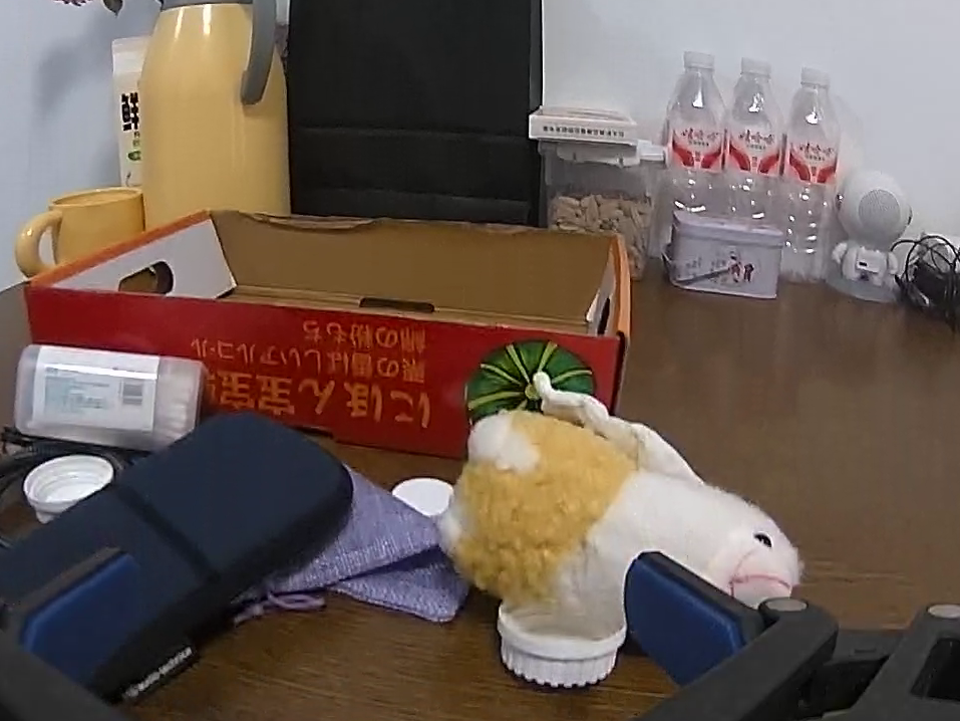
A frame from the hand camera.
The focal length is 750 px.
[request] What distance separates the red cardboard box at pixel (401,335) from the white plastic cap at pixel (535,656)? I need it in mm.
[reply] 165 millimeters
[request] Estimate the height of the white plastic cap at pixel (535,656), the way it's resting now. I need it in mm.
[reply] 22 millimeters
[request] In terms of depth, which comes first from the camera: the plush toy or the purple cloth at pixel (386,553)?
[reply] The plush toy
